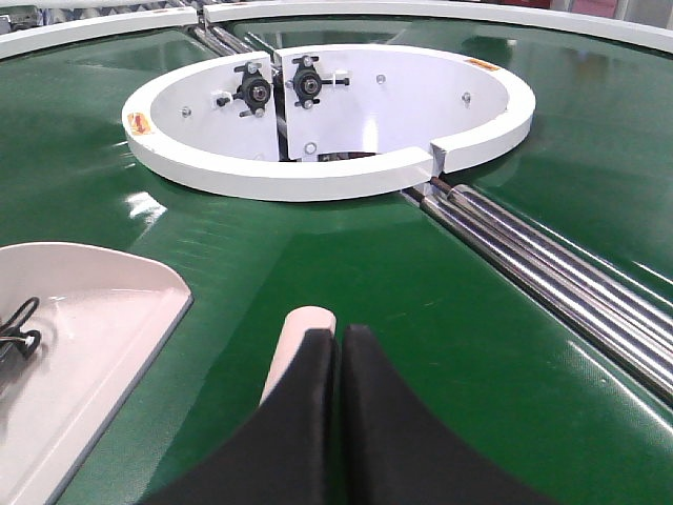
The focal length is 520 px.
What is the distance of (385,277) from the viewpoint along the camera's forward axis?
0.49m

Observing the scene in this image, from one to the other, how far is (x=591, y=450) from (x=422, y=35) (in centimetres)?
118.5

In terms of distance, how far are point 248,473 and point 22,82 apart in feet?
3.84

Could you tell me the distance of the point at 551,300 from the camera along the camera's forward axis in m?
0.47

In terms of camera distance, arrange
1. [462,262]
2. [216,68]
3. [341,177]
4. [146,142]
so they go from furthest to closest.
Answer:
[216,68]
[146,142]
[341,177]
[462,262]

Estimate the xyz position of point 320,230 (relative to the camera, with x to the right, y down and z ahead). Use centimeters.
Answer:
(-1.8, -0.6, 56.1)

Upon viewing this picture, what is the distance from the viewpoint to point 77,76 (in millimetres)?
1044

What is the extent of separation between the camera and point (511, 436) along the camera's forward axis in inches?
13.72

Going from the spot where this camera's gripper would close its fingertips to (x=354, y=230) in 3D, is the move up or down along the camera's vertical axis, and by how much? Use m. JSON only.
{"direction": "up", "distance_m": 0.036}

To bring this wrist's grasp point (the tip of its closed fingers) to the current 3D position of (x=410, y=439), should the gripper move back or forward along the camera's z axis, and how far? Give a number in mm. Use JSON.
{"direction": "back", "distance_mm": 46}

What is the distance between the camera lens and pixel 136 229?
1.868 feet

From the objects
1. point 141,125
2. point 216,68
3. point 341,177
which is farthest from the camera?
point 216,68

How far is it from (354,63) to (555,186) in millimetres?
570

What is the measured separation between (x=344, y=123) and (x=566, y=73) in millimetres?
455

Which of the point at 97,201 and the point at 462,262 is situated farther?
the point at 97,201

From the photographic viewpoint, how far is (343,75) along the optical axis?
1.08 m

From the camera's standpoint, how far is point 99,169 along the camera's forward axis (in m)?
0.69

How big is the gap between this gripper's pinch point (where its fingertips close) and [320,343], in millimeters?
17

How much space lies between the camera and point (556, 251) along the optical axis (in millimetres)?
529

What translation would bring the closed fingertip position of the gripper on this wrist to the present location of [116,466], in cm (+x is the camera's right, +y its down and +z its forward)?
(-14.1, 11.7, 21.5)

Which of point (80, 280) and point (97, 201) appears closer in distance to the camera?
point (80, 280)

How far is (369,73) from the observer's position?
107.6 centimetres

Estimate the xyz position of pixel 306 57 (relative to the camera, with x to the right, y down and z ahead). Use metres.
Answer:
(-0.060, -0.362, 1.051)

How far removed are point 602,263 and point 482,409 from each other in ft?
0.77

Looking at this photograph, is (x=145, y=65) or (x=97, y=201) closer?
(x=97, y=201)

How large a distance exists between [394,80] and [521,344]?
0.77 metres

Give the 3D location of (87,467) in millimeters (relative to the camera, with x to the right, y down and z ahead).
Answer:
(-159, 148, 335)
